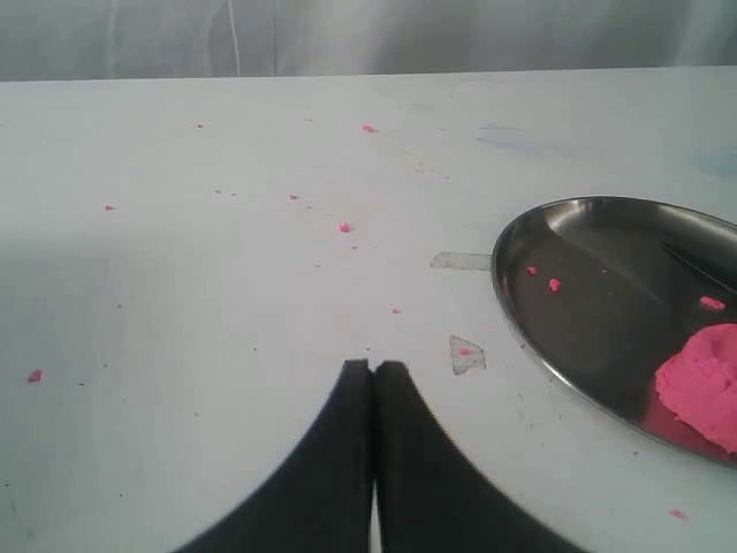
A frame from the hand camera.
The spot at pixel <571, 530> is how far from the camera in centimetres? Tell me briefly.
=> It's roughly 25.8 cm from the lens.
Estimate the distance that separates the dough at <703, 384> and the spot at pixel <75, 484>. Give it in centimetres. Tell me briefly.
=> Roughly 31.7 cm.
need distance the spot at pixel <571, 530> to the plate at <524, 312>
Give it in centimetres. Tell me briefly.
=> I'd say 14.3 cm.
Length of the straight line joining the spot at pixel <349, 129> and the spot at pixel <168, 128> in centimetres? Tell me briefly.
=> Roughly 18.5 cm in a straight line.
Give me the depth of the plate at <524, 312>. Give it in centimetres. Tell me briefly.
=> Somewhere near 37.1 cm.
